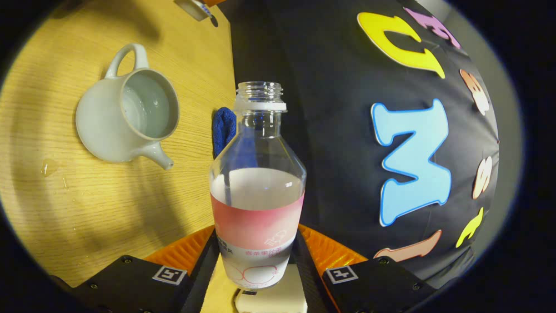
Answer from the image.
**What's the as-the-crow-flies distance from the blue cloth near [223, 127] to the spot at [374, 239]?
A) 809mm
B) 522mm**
B

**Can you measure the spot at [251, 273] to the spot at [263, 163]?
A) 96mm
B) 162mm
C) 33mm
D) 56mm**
A

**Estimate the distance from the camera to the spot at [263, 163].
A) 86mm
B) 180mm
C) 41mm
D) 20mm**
A

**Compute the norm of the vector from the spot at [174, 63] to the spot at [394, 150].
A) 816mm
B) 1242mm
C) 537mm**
C

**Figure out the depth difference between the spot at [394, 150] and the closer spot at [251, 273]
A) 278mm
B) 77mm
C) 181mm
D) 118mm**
A

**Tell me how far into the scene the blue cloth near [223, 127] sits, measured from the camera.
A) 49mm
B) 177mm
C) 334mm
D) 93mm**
C

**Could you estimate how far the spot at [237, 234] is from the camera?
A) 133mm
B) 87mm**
B

